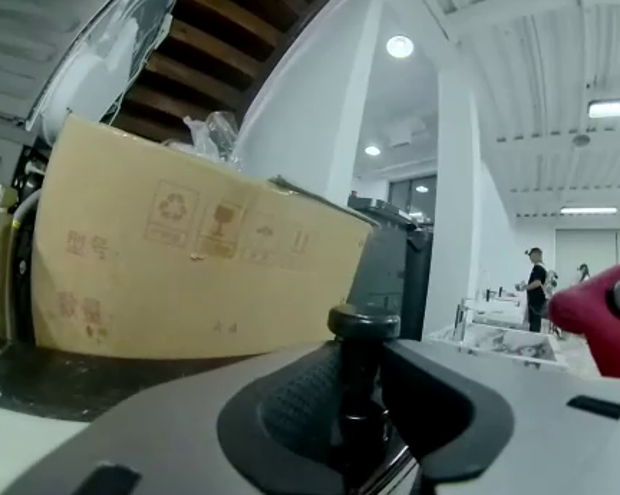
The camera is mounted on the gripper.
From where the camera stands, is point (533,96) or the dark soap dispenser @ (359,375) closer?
dark soap dispenser @ (359,375)
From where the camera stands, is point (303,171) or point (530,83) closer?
point (303,171)
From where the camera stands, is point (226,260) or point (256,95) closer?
point (226,260)
